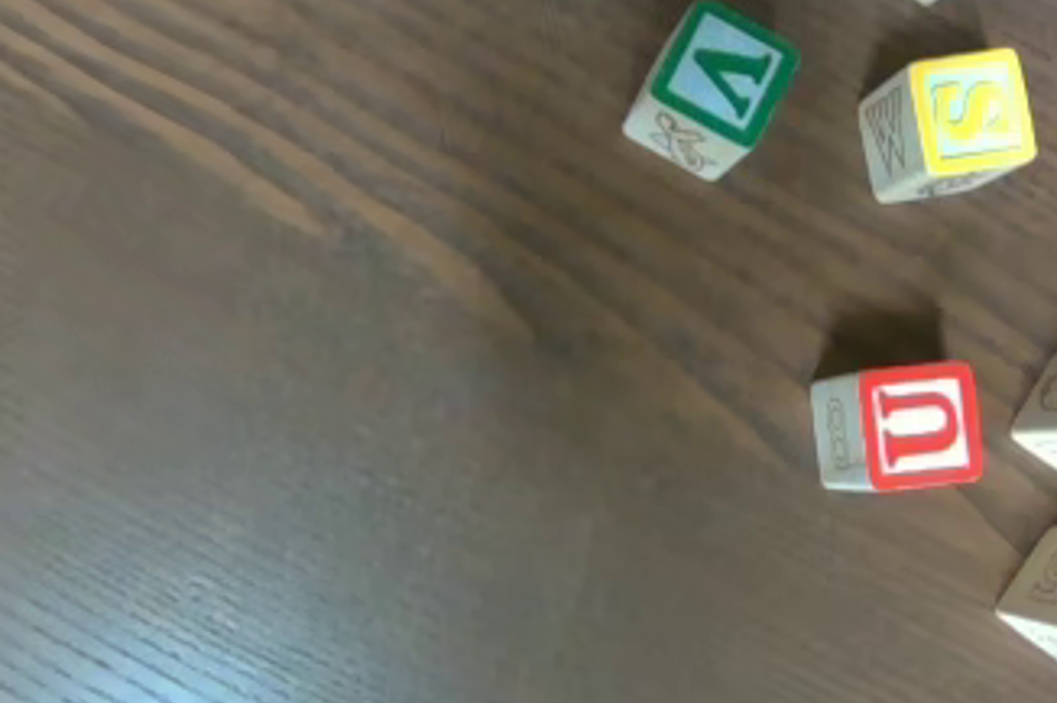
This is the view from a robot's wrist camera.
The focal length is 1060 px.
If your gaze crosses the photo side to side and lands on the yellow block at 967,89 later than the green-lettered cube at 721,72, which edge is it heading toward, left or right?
Right
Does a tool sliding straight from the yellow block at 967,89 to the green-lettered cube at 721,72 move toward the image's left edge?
Yes
